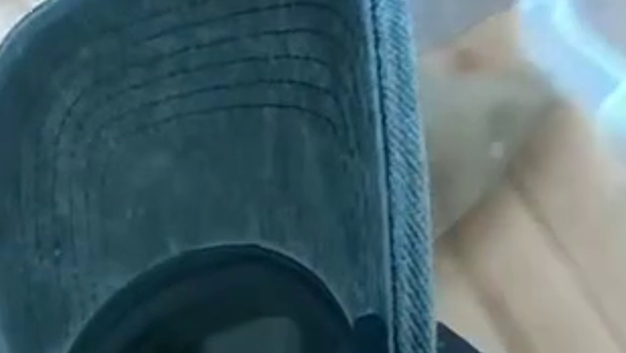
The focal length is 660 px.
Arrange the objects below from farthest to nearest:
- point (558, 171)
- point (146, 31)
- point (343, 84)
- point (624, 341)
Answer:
point (558, 171), point (624, 341), point (146, 31), point (343, 84)

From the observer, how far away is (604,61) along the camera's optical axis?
0.171 meters

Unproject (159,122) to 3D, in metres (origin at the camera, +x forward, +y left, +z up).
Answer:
(0.189, 0.042, 0.014)

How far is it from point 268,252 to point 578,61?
0.097 metres

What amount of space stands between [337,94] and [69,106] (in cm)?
8.7

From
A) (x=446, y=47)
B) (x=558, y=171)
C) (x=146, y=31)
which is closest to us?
(x=146, y=31)

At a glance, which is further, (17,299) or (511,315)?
(511,315)

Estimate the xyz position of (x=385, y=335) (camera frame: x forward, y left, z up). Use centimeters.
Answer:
(9.5, -1.1, -2.3)

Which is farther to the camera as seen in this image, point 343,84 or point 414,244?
point 343,84

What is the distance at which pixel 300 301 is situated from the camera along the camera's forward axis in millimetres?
176

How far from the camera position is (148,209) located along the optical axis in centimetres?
19.6

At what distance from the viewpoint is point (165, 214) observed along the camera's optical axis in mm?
194

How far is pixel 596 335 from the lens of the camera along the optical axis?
27.7 cm

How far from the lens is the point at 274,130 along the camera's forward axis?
170mm

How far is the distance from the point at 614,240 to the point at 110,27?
0.747 feet

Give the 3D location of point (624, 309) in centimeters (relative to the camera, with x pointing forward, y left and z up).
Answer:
(27.6, -13.7, -5.8)

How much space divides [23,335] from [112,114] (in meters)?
0.074

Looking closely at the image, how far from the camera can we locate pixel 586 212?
30.0cm

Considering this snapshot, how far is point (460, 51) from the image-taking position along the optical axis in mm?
365

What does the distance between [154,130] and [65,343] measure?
0.072m

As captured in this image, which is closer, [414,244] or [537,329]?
[414,244]

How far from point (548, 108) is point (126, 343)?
235mm

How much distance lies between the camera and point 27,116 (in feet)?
0.648
